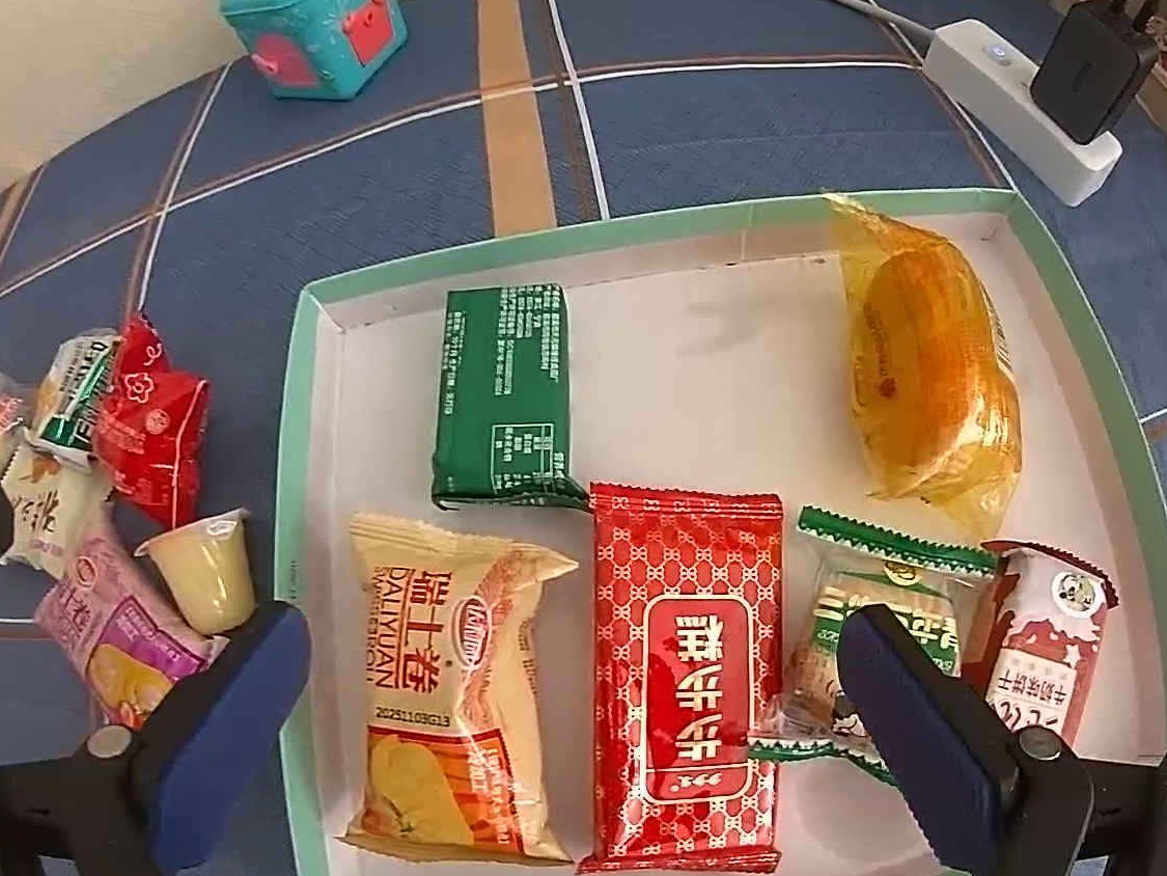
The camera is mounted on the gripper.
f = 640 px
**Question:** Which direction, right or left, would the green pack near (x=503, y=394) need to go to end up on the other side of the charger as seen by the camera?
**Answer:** right

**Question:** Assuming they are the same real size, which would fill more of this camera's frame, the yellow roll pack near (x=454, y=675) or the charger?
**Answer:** the yellow roll pack

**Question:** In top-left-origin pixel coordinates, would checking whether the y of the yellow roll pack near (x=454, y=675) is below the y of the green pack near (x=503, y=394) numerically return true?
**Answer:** no

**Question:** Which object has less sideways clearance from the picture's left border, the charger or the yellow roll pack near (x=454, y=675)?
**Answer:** the yellow roll pack

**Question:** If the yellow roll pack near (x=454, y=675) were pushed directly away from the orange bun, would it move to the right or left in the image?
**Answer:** left

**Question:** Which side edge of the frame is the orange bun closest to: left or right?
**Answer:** right

